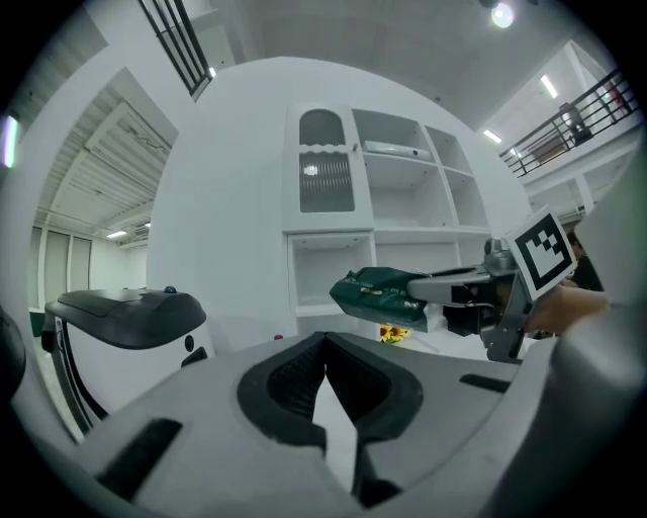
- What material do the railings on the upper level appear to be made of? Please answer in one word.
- Metal
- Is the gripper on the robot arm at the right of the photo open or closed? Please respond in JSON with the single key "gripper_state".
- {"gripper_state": "closed"}
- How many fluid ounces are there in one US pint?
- 16 fluid ounces
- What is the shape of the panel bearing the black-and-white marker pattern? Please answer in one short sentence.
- The panel is square.
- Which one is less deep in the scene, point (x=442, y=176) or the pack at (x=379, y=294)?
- The pack at (x=379, y=294).
